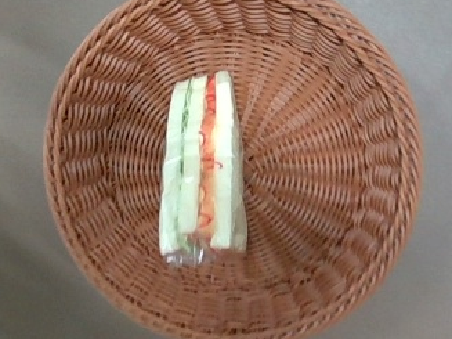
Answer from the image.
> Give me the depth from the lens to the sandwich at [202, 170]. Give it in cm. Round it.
37 cm
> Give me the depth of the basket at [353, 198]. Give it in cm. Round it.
45 cm
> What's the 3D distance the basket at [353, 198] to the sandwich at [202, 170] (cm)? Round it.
14 cm
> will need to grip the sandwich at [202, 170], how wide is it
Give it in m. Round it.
0.06 m
